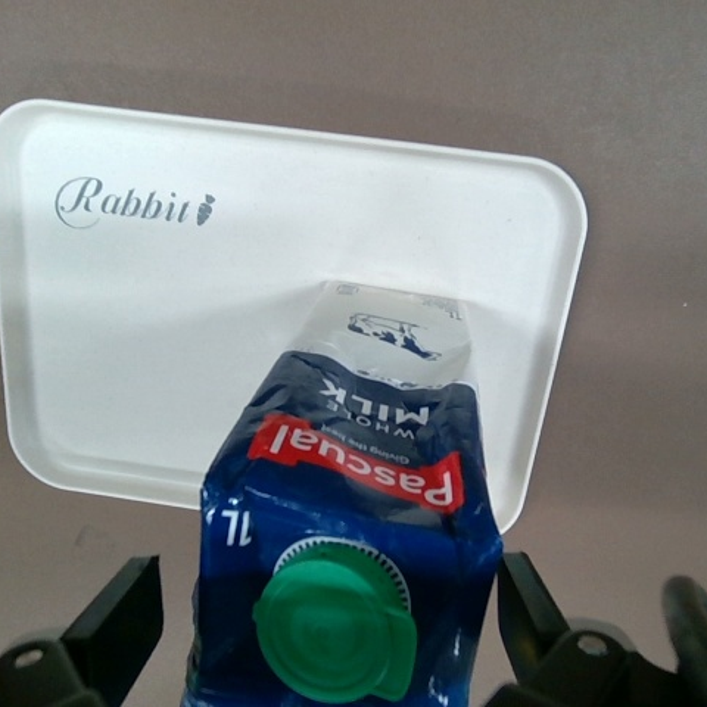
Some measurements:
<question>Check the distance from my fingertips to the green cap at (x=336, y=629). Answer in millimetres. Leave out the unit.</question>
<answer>47</answer>
